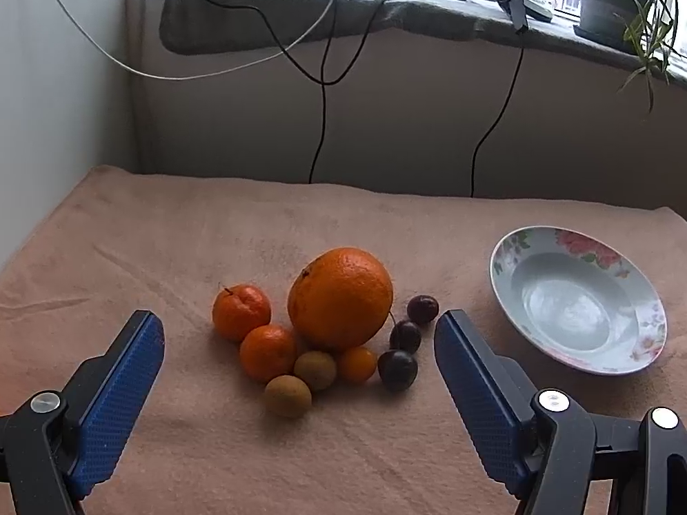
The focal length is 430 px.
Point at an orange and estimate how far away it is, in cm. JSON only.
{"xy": [340, 299], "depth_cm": 25.7}
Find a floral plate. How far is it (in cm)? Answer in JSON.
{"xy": [566, 290], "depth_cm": 32.5}
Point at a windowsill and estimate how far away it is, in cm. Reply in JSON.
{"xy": [194, 29], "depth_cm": 51.2}
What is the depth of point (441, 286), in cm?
34.0
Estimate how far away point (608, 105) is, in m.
0.533
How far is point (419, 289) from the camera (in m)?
0.335
